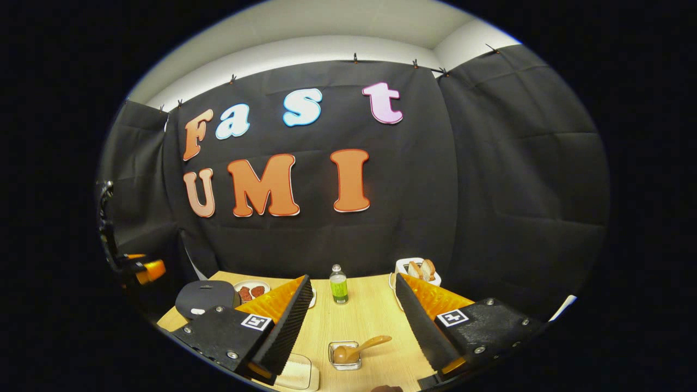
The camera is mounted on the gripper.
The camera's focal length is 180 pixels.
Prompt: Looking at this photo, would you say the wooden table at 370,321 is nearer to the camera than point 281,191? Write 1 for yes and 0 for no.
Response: 1

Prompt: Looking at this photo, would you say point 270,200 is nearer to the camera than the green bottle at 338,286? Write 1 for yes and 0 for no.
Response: 0

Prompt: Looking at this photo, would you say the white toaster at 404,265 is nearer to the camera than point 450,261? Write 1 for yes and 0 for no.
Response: 1

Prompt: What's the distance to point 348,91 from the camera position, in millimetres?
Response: Approx. 688 mm

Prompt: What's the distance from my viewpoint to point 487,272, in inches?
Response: Approx. 21.3 in

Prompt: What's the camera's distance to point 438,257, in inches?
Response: Approx. 32.3 in

